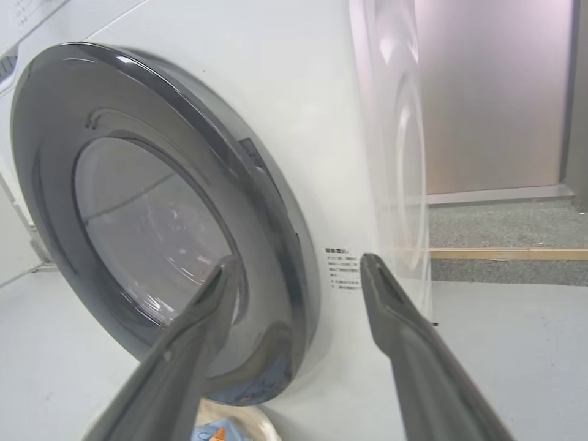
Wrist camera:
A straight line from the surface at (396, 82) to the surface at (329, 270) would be 232 mm long.
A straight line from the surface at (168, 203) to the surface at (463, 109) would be 1025 mm long.
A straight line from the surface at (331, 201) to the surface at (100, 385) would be 1004 mm long.
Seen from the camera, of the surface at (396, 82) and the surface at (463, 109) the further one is the surface at (463, 109).
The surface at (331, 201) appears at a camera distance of 270 mm.
